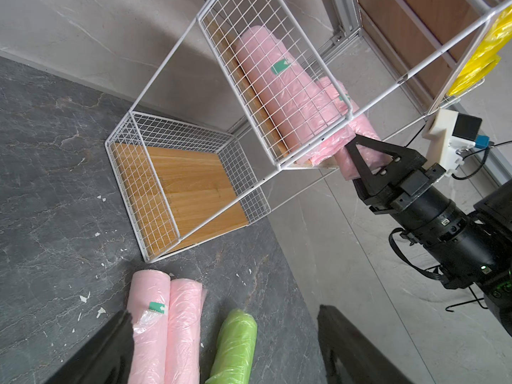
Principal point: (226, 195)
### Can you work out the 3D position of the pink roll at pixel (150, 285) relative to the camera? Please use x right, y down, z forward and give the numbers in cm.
-9.3, 10.9, 29.1

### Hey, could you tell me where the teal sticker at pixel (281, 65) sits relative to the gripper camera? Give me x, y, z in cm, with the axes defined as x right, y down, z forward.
5.5, -11.7, 24.1

